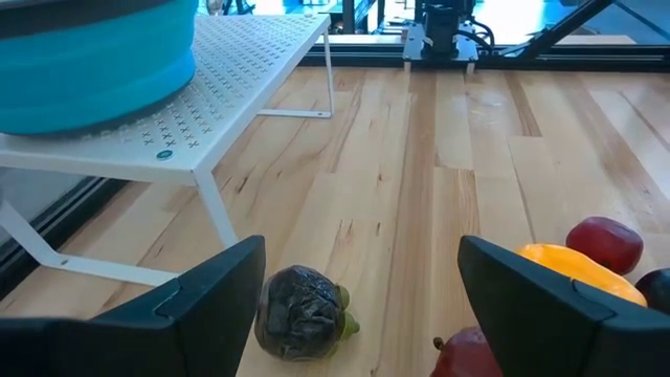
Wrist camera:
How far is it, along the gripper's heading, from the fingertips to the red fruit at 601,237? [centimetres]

Approximately 13.0 centimetres

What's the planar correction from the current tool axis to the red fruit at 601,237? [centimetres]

Right 18.8 centimetres and down 6.3 centimetres

